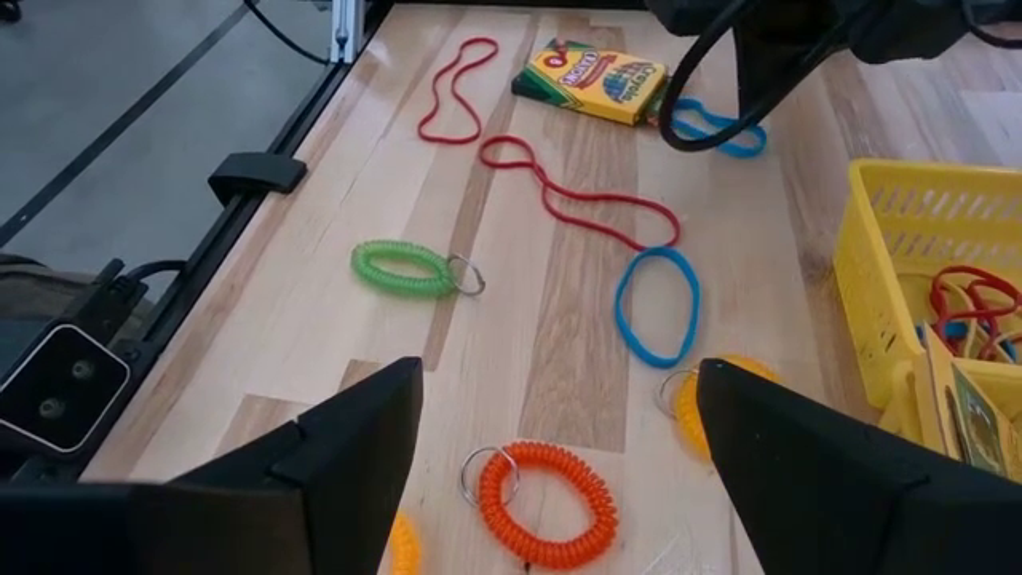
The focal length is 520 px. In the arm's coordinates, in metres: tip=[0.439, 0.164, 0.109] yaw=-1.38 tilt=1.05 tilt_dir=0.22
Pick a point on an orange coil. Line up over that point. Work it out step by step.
Orange coil: at (583, 545)
Where the gripper would land: (556, 534)
Offset right in the picture: about 0.009 m
Offset up in the picture: about -0.006 m
Picture right, in the arm's axes = (cos(yaw), sin(yaw)) = (cos(-1.38), sin(-1.38)) = (0.190, -0.982)
Picture up, in the arm's axes = (-sin(yaw), cos(yaw)) = (0.982, 0.190)
Move = offset right * picture right + offset up * picture up = 0.009 * (0.190, -0.982) + (-0.006) * (0.982, 0.190) = (-0.004, -0.010) m
Target = tip + move = (0.439, 0.164) + (-0.004, -0.010) = (0.435, 0.154) m
Distance to move = sqrt((-0.004)^2 + (-0.010)^2) = 0.011 m
Lined up to begin with (within 0.02 m)? 0.011 < 0.02, so yes
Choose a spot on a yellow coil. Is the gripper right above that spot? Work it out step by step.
Yellow coil: at (406, 550)
Where the gripper would land: (556, 534)
Offset right in the picture: about -0.057 m
Offset up in the picture: about -0.006 m
Picture right, in the arm's axes = (cos(yaw), sin(yaw)) = (cos(-1.38), sin(-1.38)) = (0.190, -0.982)
Picture up, in the arm's axes = (-sin(yaw), cos(yaw)) = (0.982, 0.190)
Move = offset right * picture right + offset up * picture up = -0.057 * (0.190, -0.982) + (-0.006) * (0.982, 0.190) = (-0.017, 0.055) m
Target = tip + move = (0.439, 0.164) + (-0.017, 0.055) = (0.422, 0.219) m
Distance to move = sqrt((-0.017)^2 + 0.055^2) = 0.058 m
Lined up (within 0.02 m)? 0.058 >= 0.02, so no
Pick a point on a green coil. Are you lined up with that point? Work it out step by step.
Green coil: at (435, 286)
Where the gripper would land: (556, 534)
Offset right in the picture: about -0.057 m
Offset up in the picture: about 0.121 m
Picture right, in the arm's axes = (cos(yaw), sin(yaw)) = (cos(-1.38), sin(-1.38)) = (0.190, -0.982)
Picture up, in the arm's axes = (-sin(yaw), cos(yaw)) = (0.982, 0.190)
Move = offset right * picture right + offset up * picture up = -0.057 * (0.190, -0.982) + 0.121 * (0.982, 0.190) = (0.108, 0.079) m
Target = tip + move = (0.439, 0.164) + (0.108, 0.079) = (0.547, 0.243) m
Distance to move = sqrt(0.108^2 + 0.079^2) = 0.134 m
Lined up (within 0.02 m)? 0.134 >= 0.02, so no
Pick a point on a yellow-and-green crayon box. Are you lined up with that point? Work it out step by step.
Yellow-and-green crayon box: at (601, 82)
Where the gripper would land: (556, 534)
Offset right in the picture: about 0.047 m
Offset up in the picture: about 0.292 m
Picture right, in the arm's axes = (cos(yaw), sin(yaw)) = (cos(-1.38), sin(-1.38)) = (0.190, -0.982)
Picture up, in the arm's axes = (-sin(yaw), cos(yaw)) = (0.982, 0.190)
Move = offset right * picture right + offset up * picture up = 0.047 * (0.190, -0.982) + 0.292 * (0.982, 0.190) = (0.296, 0.009) m
Target = tip + move = (0.439, 0.164) + (0.296, 0.009) = (0.735, 0.173) m
Distance to move = sqrt(0.296^2 + 0.009^2) = 0.296 m
Lined up (within 0.02 m)? 0.296 >= 0.02, so no
